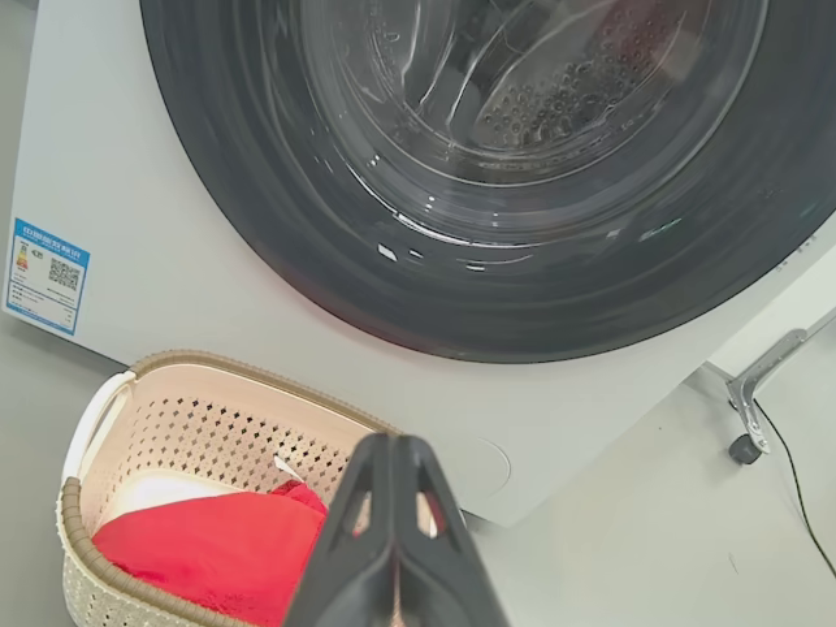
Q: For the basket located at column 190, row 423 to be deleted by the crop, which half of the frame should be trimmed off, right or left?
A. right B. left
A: B
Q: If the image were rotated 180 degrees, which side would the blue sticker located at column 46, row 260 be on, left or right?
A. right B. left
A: A
